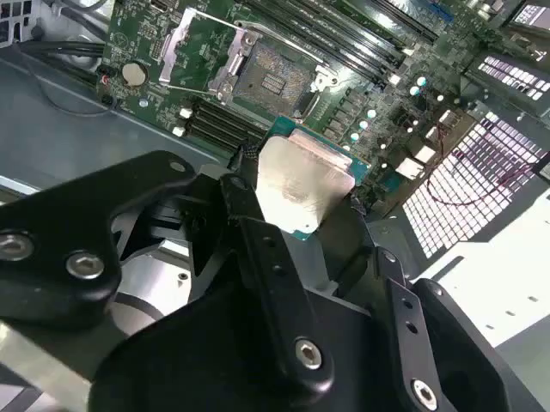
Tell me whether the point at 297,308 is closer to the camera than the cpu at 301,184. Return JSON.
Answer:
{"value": true}
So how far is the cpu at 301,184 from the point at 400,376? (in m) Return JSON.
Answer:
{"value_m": 0.091}
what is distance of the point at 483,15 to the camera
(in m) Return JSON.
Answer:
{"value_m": 0.254}
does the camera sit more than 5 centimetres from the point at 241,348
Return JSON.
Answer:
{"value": true}
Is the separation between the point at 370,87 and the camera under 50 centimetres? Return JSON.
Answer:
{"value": true}
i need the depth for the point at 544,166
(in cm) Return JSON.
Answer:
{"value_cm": 21.4}
